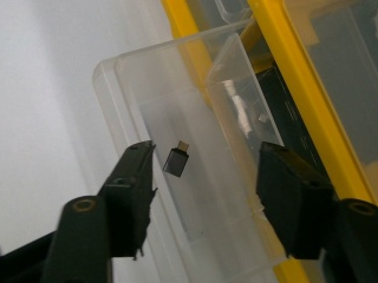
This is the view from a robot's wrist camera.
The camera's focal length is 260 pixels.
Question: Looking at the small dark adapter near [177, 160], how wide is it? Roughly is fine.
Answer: Approx. 14 mm.

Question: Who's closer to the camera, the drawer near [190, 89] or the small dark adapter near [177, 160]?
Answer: The small dark adapter.

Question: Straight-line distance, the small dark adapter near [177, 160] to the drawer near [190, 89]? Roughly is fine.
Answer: Approx. 78 mm.

